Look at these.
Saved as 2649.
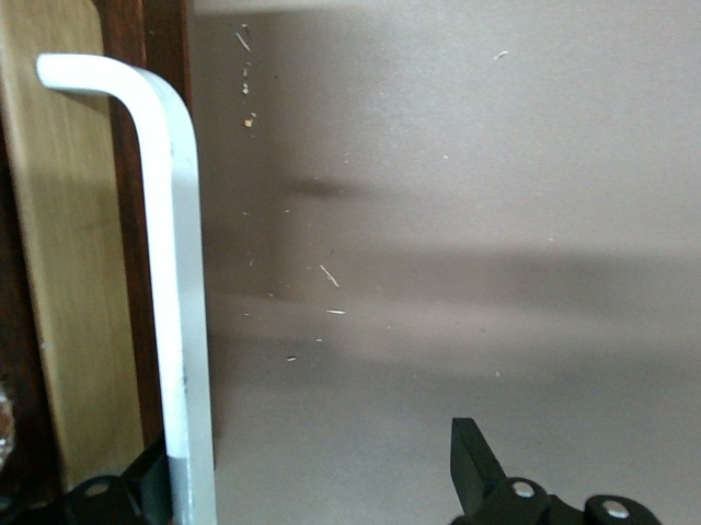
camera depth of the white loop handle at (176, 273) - 11.4 centimeters
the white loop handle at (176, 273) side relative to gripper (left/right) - left
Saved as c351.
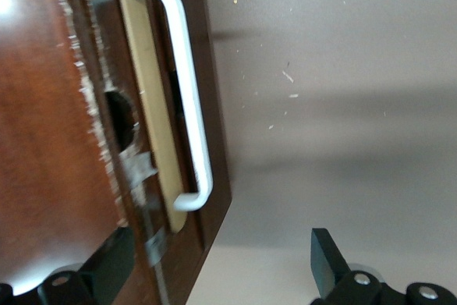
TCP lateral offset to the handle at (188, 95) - 2.5 centimeters to the left
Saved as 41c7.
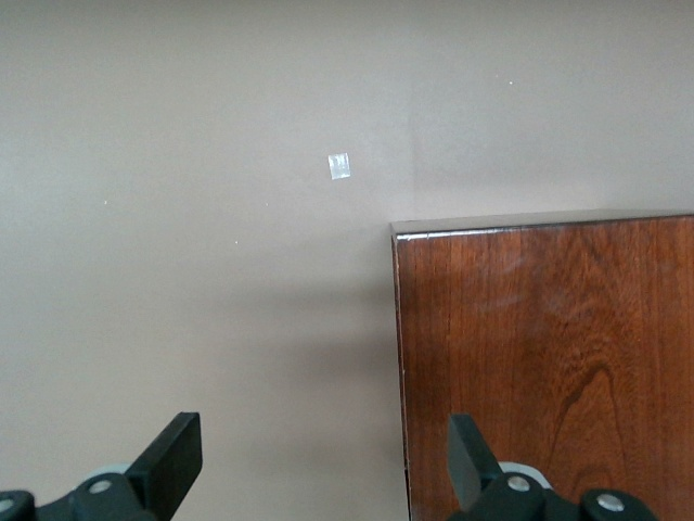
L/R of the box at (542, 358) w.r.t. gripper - right
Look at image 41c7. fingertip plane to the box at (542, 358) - 16.8 centimeters
